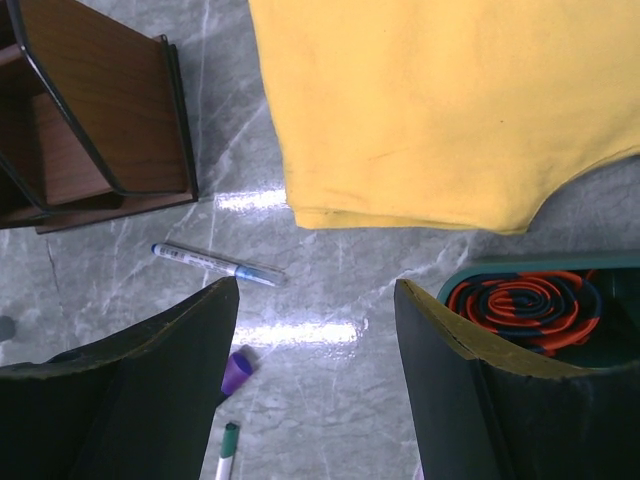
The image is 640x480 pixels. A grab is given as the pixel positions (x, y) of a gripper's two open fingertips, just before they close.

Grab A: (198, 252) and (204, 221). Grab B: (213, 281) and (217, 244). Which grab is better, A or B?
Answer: B

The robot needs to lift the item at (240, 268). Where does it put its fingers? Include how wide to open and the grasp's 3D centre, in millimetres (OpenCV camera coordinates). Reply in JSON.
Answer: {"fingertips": [[213, 279], [217, 246]], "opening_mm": 32, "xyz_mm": [-103, 23, 360]}

